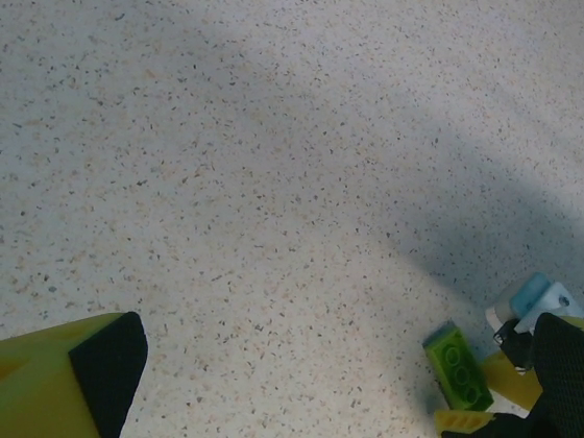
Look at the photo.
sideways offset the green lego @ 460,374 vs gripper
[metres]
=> Something like 0.094 m to the right.
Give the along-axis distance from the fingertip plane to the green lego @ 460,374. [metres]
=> 0.146 m more.
